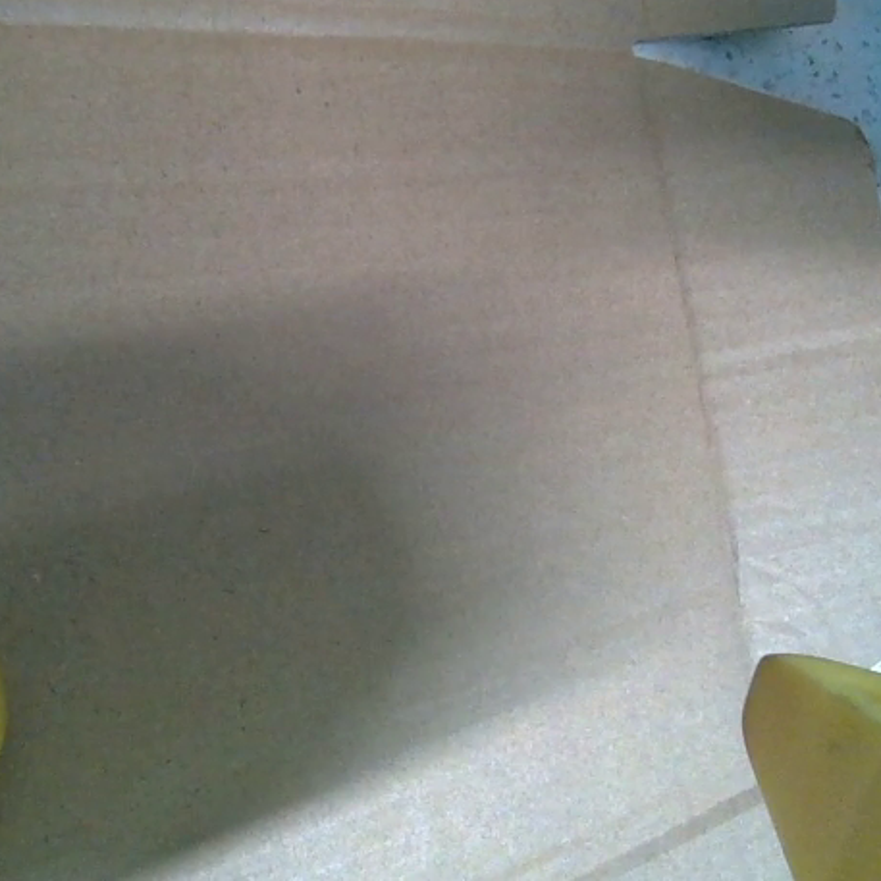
Shift needed to aim at the brown corrugated paper box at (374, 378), excluding any forward motion? (Unit: metres)
right by 0.000, then up by 0.019
How far does the hand need to go straight ahead to be even with the brown corrugated paper box? (Unit: metres) Number only.
0.054
